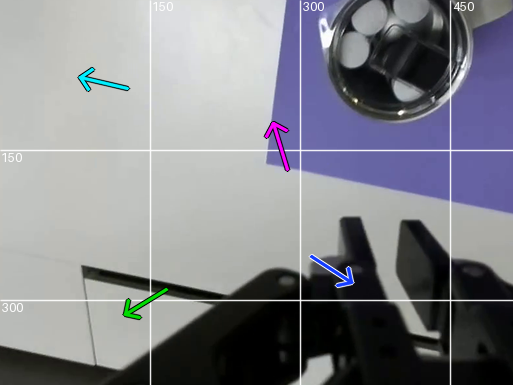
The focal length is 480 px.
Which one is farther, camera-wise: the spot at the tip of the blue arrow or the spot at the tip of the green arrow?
the spot at the tip of the green arrow

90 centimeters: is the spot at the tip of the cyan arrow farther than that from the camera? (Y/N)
N

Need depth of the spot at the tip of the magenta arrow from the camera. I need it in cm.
42.7 centimeters

